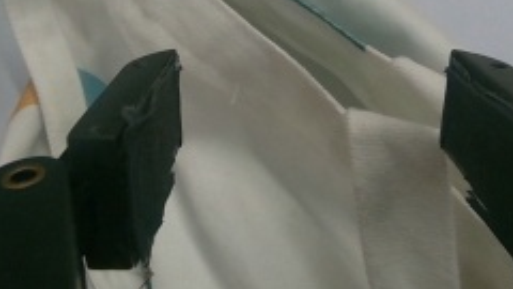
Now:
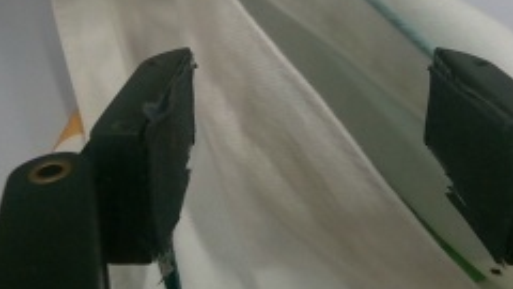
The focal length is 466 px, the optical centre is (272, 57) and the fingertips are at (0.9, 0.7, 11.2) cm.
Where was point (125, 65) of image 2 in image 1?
[67, 40]
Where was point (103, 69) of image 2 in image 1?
[49, 44]
